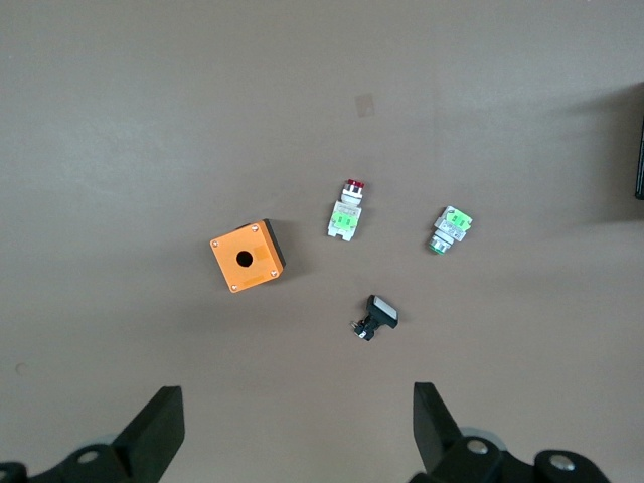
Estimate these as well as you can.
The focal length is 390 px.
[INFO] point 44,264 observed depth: 595 mm
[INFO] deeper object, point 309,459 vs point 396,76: point 309,459
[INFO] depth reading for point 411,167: 544 mm
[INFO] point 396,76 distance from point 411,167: 122 mm
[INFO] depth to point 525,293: 568 mm
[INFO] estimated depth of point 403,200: 553 mm
